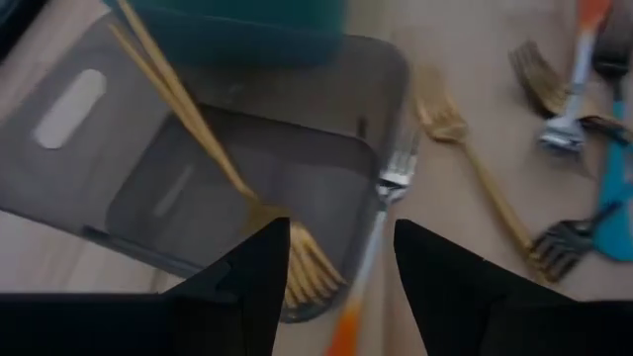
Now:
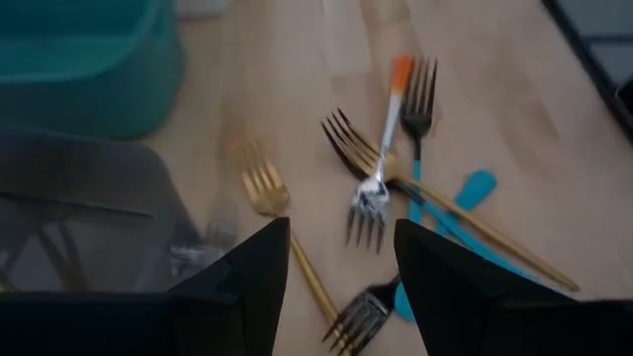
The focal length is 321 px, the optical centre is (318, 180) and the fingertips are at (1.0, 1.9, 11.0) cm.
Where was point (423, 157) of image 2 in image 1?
[624, 98]
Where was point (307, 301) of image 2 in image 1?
[493, 225]
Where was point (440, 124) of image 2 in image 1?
out of view
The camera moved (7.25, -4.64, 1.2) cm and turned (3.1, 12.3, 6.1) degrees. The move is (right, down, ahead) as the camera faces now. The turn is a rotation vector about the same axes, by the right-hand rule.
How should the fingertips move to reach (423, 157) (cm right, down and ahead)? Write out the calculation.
Same point in image 1: (624, 98)
Lens distortion: small
Without the rotation = (624, 98) rotated by (-3.1, -12.3, -6.1) degrees = (503, 104)
Shift in x = 503 - 423 = 80 px
Pixels from centre = 503 - 318 = 185 px
Depth = (focal length * move right - pixels from centre * move ahead) / shift = (321 * 7.25 - 185 * 1.2) / 80 = (2327.25 - 222) / 80 = 2105.25 / 80 = 26.3 cm
Right of the camera = (x - centre x) * depth / focal length = (423 - 318) * 26.3 / 321 = 8.6 cm
Down from the camera = (y - centre y) * depth / focal length = (157 - 180) * 26.3 / 321 = -1.9 cm
From the fingertips = (right, down, depth) - fingertips = (8.6, -1.9, 26.3) - (1.0, 1.9, 11.0) = (7.6, -3.8, 15.3) cm
Between the fingers? no
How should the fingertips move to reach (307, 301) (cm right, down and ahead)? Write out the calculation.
Same point in image 1: (493, 225)
Lens distortion: small
Without the rotation = (493, 225) rotated by (-3.1, -12.3, -6.1) degrees = (417, 224)
Shift in x = 417 - 307 = 110 px
Pixels from centre = 417 - 318 = 99 px
Depth = (focal length * move right - pixels from centre * move ahead) / shift = (321 * 7.25 - 99 * 1.2) / 110 = (2327.25 - 118.8) / 110 = 2208.45 / 110 = 20.1 cm
Right of the camera = (x - centre x) * depth / focal length = (307 - 318) * 20.1 / 321 = -0.7 cm
Down from the camera = (y - centre y) * depth / focal length = (301 - 180) * 20.1 / 321 = 7.6 cm
From the fingertips = (right, down, depth) - fingertips = (-0.7, 7.6, 20.1) - (1.0, 1.9, 11.0) = (-1.7, 5.7, 9.1) cm
Between the fingers? no
